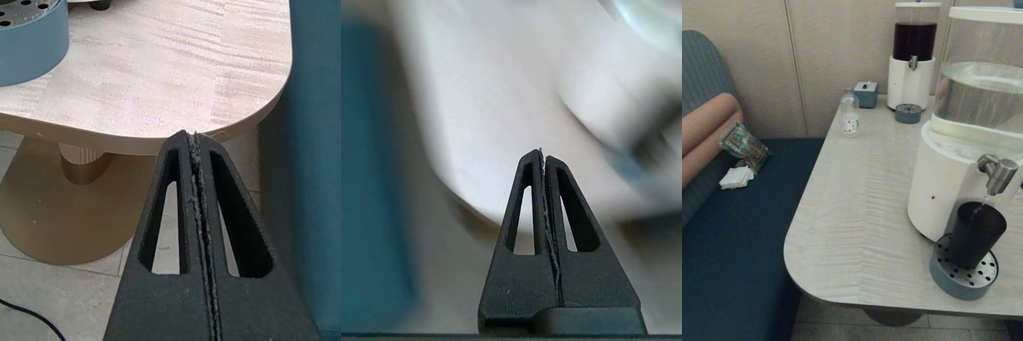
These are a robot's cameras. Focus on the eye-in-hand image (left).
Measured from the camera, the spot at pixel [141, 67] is three hundred fifty-seven millimetres away.
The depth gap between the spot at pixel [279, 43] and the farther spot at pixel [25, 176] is seven hundred thirty-one millimetres.
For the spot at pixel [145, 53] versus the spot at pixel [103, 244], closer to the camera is the spot at pixel [145, 53].
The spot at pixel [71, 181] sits one thousand one hundred forty-eight millimetres from the camera.
